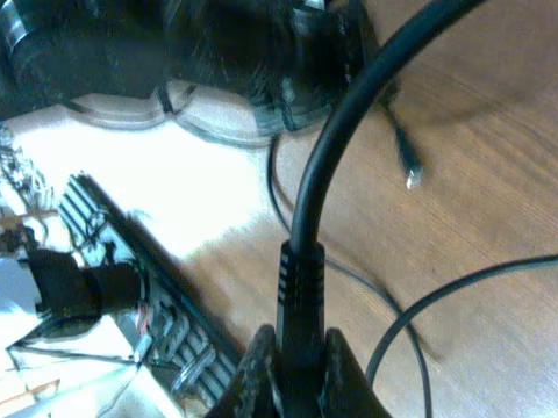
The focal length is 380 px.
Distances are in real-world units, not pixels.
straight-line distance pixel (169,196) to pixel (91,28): 363 mm
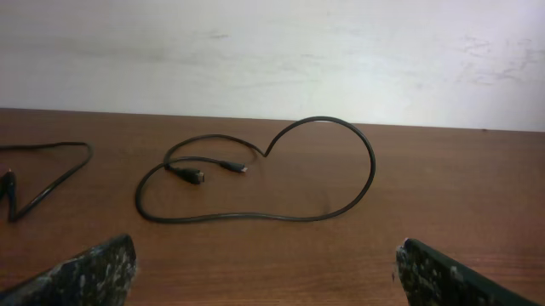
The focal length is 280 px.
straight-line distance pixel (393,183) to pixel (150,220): 368 mm
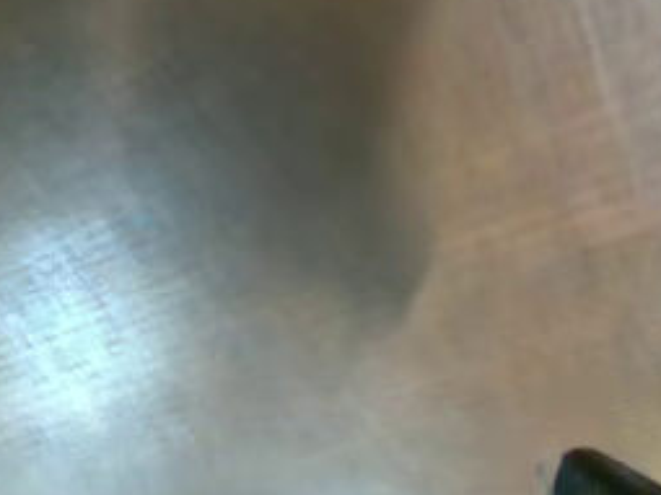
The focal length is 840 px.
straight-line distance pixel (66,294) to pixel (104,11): 51 mm
